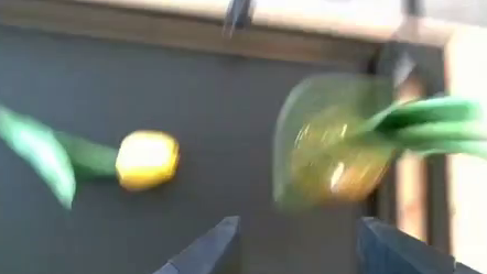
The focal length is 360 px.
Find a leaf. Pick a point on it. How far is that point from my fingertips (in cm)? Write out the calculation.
Where the fingertips would meet: pixel (309, 232), depth ≈ 10.9 cm
Leaf: pixel (26, 135), depth ≈ 30.6 cm
Forward = object depth − fingertip depth = 30.6 − 10.9 = 19.7 cm
Right of the fingertips ≈ -22.3 cm
Down from the fingertips ≈ -4.9 cm
Straight-line distance = √(forward² + right² + down²) = √(19.7² + (-22.3)² + (-4.9)²) = 30.2 cm
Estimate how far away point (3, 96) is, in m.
0.311
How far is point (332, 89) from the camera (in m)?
0.368
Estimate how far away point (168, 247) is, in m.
0.311
